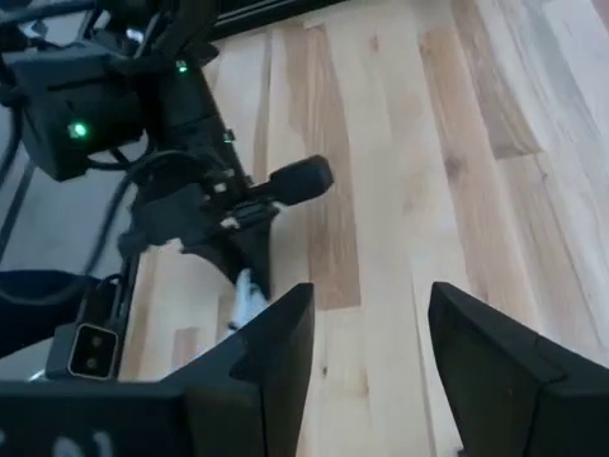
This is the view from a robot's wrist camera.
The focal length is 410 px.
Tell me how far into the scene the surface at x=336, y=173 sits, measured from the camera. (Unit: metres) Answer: 0.408 meters
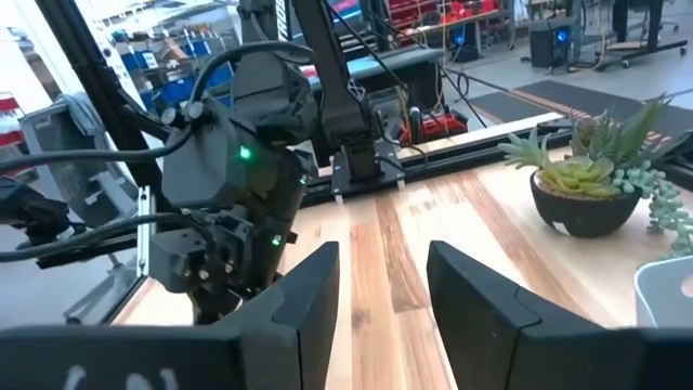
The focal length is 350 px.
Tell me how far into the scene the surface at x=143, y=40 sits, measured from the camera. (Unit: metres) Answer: 4.184 meters
